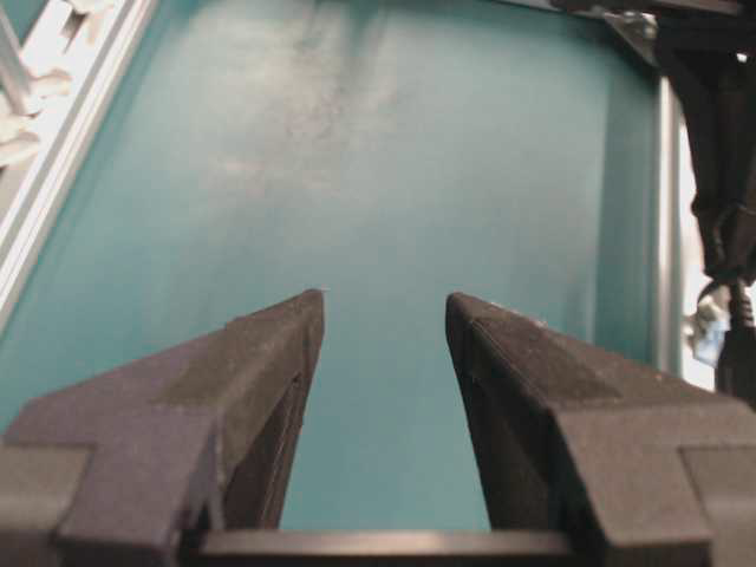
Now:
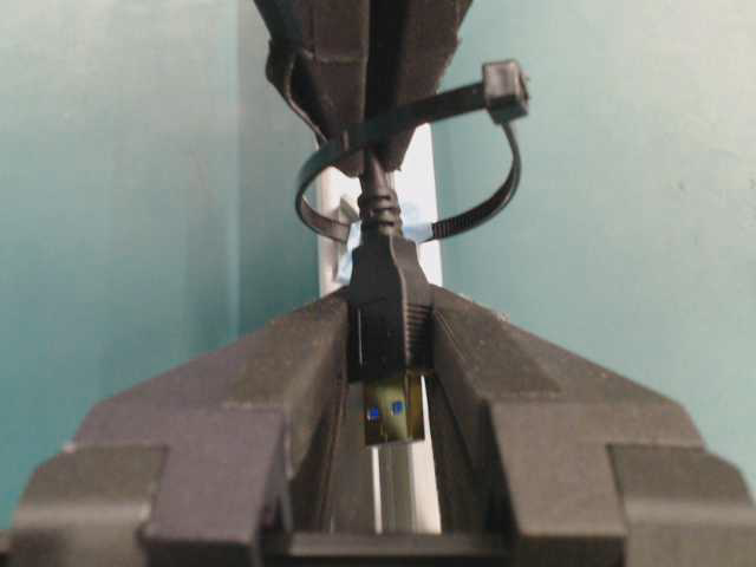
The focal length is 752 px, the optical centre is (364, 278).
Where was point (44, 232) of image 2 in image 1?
[462, 290]
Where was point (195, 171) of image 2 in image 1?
[567, 272]
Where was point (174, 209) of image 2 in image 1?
[550, 294]
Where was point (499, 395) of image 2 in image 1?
on the gripper
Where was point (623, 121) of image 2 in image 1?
out of view
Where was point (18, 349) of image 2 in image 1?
[439, 363]
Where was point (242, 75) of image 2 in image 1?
[603, 215]
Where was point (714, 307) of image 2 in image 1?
out of view
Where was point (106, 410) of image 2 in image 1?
on the gripper
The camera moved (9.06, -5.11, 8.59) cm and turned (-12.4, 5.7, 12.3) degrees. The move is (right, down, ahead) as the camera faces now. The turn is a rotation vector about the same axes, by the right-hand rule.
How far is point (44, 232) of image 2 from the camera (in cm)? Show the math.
In image 1: (462, 290)
Lens distortion: small
Corrected for the turn = (462, 290) rotated by (12.4, -5.7, -12.3) degrees = (371, 113)
Disparity in x = 371 − 44 = 327 px
Pixels from centre = 371 − 364 = 7 px
Depth = (focal length × move right − pixels from centre × move ahead) ÷ disparity = (752 × 9.06 − 7 × 8.59) ÷ 327 = (6813.12 − 60.13) ÷ 327 = 6752.99 ÷ 327 = 20.7 cm
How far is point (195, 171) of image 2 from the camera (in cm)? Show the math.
In image 1: (567, 272)
Lens distortion: small
Corrected for the turn = (567, 272) rotated by (12.4, -5.7, -12.3) degrees = (470, 73)
Disparity in x = 470 − 195 = 275 px
Pixels from centre = 470 − 364 = 106 px
Depth = (focal length × move right − pixels from centre × move ahead) ÷ disparity = (752 × 9.06 − 106 × 8.59) ÷ 275 = (6813.12 − 910.54) ÷ 275 = 5902.58 ÷ 275 = 21.5 cm
